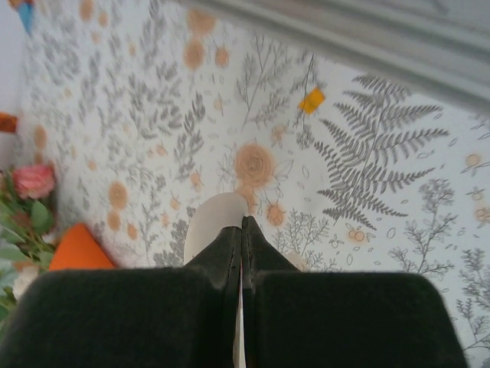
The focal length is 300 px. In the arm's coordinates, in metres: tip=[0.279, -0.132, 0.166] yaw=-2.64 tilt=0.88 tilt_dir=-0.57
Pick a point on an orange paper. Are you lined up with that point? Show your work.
Orange paper: pixel (79, 252)
Spot straight below the gripper: (328, 185)
Error right in the image: about -0.338 m
Error up in the image: about -0.116 m
Image right, in the arm's axes = (cos(yaw), sin(yaw)) = (cos(-2.64), sin(-2.64)) = (-0.877, -0.481)
Image up, in the arm's axes = (-sin(yaw), cos(yaw)) = (0.481, -0.877)
Move = error right * image right + error up * image up = -0.338 * (-0.877, -0.481) + (-0.116) * (0.481, -0.877) = (0.241, 0.264) m
New position = tip + move = (0.279, -0.132) + (0.241, 0.264) = (0.520, 0.132) m
Distance to move = sqrt(0.241^2 + 0.264^2) = 0.357 m
Lined up (within 0.02 m)? 0.357 >= 0.02, so no
